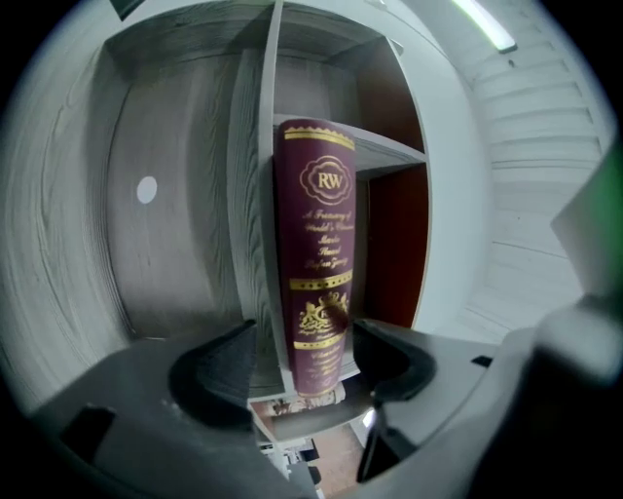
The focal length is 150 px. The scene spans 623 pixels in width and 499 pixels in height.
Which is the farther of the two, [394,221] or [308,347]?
[394,221]

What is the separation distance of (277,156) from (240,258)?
0.578ft

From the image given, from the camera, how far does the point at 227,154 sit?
0.601ft

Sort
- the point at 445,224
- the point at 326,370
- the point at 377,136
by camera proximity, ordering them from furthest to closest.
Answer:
the point at 445,224, the point at 377,136, the point at 326,370

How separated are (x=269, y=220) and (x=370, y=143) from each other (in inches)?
5.21

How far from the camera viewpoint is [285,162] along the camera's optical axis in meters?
0.065

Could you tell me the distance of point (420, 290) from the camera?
190 mm

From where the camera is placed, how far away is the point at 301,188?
0.216 ft

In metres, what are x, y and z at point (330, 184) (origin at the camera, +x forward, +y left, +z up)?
(0.068, -0.009, 0.031)

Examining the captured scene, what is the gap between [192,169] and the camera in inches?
7.22

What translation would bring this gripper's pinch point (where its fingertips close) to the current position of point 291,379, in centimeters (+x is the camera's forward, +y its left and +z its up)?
(2.9, 3.2, -10.0)

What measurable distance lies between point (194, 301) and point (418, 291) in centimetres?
37.8

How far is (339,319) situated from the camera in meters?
0.091

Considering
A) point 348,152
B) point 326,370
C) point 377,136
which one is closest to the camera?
point 348,152

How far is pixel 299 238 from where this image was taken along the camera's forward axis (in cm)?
7.2

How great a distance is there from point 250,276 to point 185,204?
162 millimetres

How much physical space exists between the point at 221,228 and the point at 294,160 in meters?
0.206

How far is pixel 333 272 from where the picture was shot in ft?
0.261

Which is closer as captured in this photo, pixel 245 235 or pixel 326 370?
pixel 326 370

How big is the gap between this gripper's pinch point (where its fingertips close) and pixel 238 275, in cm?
16.7

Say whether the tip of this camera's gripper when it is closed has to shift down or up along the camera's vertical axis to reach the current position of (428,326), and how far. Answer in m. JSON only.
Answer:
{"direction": "down", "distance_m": 0.294}

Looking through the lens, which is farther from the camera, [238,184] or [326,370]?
[238,184]

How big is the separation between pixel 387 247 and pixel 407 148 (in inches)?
6.44

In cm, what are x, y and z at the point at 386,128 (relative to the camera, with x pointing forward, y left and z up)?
(19.6, -13.0, 21.0)

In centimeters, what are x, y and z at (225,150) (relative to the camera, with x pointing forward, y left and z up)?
(19.3, 14.1, 16.1)

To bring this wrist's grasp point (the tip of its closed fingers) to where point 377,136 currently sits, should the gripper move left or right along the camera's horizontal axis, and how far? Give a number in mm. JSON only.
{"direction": "right", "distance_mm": 60}

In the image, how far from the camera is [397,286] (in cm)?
23.2
